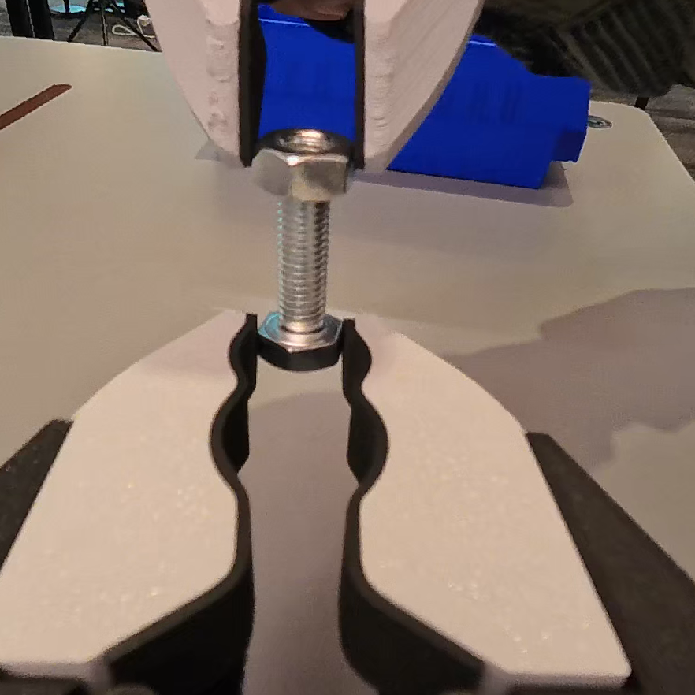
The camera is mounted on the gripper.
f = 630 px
The distance from the camera to the bolt @ (298,258) is 0.121 metres.
The vector from the bolt @ (298,258) to the surface at (206,554) has a length of 0.063 metres.
The camera's distance to the surface at (495,20) is greater than its distance to the surface at (518,634) by 0.187 metres.
The Euclidean distance from the surface at (97,207) to the surface at (495,20) measures 0.291 metres.
The vector from the surface at (665,440) to the surface at (303,365) has a length of 0.233 metres.
When the surface at (206,554) and the surface at (97,207) are compared by distance to the camera, the closer is the surface at (206,554).
The camera sees the surface at (303,365) at a depth of 0.128 metres.
